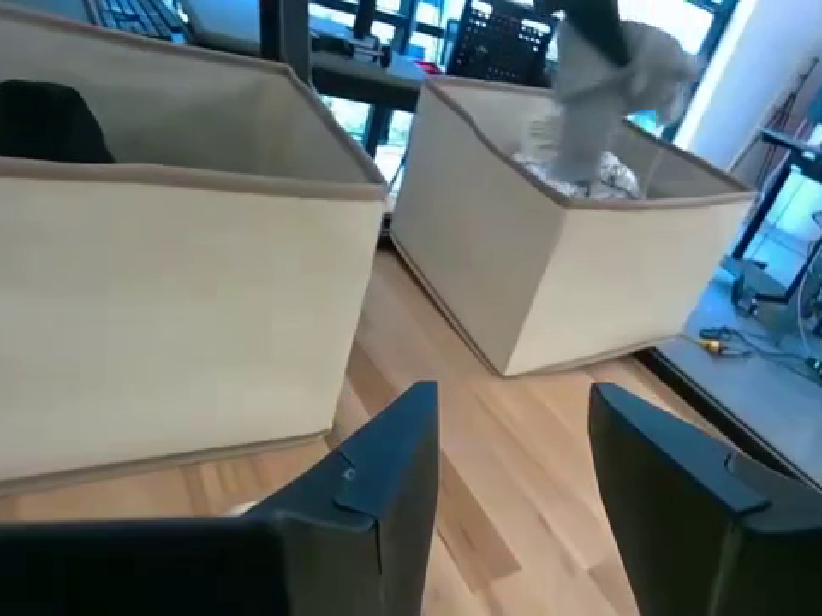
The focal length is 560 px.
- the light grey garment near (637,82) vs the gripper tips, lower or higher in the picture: higher
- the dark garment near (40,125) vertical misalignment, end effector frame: 1.7 inches up
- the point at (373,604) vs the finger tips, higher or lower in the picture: lower
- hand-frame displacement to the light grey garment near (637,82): 4.7 inches to the right / 2.8 inches up / 15.0 inches forward
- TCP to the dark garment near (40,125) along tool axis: 10.8 inches
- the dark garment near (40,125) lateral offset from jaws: 11.3 inches to the left
